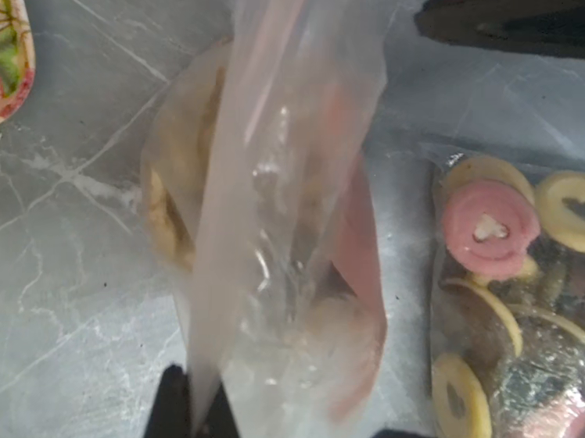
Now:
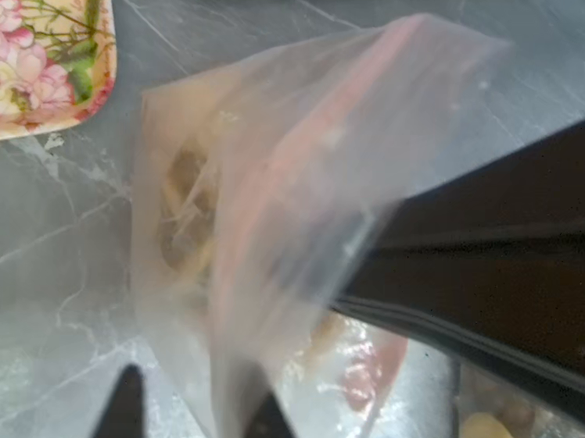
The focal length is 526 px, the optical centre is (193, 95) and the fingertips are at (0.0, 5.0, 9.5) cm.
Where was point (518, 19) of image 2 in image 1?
out of view
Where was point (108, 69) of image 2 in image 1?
[27, 59]
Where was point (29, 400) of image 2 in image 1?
[4, 381]
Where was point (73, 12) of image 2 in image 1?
out of view
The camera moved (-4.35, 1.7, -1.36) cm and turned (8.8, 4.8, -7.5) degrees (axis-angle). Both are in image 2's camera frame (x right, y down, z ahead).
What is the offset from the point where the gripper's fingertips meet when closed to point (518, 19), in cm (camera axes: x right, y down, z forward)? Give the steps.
Match in image 1: out of view, so can't triangulate
Depth by eye ≈ 24.9 cm
Right of the camera ≈ 15.4 cm
Down from the camera ≈ -3.4 cm
Offset = (right, down, depth) - fingertips = (15.4, -3.4, 24.9) - (0.0, 5.0, 9.5) = (15.4, -8.4, 15.4) cm
Between the fingers? no
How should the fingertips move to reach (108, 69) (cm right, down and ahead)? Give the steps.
Match in image 1: (27, 59)
Lens distortion: small
Without the rotation = (27, 59) rotated by (-8.8, -4.8, 7.5) degrees = (-21, 115)
Disparity in x = -21 - 108 = -129 px
Pixels from centre = -21 - 193 = -214 px
Depth = (focal length × move right - pixels from centre × move ahead) / disparity = (526 × (-4.35) - (-214) × (-1.36)) / (-129) = (-2288.1 - 291.04) / (-129) = -2579.14 / (-129) = 20.0 cm
Right of the camera = (x - centre x) × depth / focal length = (108 - 193) × 20.0 / 526 = -3.2 cm
Down from the camera = (y - centre y) × depth / focal length = (69 - 95) × 20.0 / 526 = -1.0 cm
Offset = (right, down, depth) - fingertips = (-3.2, -1.0, 20.0) - (0.0, 5.0, 9.5) = (-3.2, -6.0, 10.5) cm
Between the fingers? no
